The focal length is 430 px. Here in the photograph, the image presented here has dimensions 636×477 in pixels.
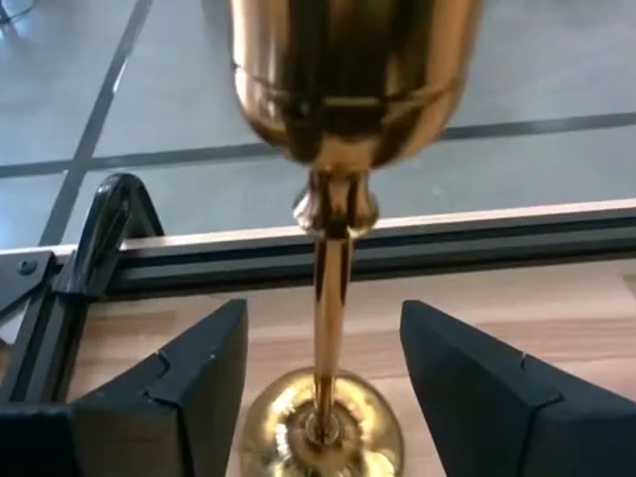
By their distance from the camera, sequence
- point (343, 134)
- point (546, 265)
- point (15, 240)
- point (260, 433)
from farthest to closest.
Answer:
point (15, 240)
point (546, 265)
point (260, 433)
point (343, 134)

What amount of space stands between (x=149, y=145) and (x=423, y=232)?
67.92 inches

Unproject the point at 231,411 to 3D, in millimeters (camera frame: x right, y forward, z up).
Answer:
(-18, 87, -36)

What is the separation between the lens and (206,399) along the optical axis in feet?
0.228

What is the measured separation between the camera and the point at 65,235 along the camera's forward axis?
1.448 meters

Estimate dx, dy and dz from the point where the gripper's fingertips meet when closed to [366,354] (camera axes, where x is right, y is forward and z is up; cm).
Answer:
(2.0, 9.5, -3.5)

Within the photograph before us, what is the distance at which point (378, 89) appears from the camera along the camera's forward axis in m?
0.053

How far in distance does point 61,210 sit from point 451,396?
1.748m

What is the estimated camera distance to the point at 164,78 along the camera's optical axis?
2.038 metres

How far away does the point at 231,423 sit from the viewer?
8.7cm

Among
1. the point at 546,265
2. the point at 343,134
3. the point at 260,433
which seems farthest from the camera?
the point at 546,265

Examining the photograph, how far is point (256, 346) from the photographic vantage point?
20.7cm

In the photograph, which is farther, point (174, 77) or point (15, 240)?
point (174, 77)

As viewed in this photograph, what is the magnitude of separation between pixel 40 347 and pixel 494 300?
0.723ft

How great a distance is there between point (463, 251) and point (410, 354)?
0.442 feet

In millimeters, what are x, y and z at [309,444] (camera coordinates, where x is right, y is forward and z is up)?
(-4, 164, -80)

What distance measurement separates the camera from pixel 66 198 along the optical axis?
156.3 centimetres

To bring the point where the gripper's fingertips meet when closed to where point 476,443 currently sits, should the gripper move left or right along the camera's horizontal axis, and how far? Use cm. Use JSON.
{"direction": "right", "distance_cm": 2.5}

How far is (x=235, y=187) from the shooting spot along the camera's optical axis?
156.1 cm

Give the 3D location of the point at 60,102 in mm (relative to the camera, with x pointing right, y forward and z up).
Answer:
(-1231, 1959, 649)

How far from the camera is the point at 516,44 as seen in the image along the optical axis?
2086mm

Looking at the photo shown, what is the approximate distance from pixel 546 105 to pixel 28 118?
7.401 ft

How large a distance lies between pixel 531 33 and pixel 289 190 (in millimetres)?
1516

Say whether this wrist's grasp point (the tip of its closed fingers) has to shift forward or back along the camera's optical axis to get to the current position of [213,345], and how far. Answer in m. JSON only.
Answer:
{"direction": "back", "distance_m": 0.033}

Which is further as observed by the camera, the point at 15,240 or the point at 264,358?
the point at 15,240

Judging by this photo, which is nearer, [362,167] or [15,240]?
[362,167]

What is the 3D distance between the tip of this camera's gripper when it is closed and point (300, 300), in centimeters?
11.4
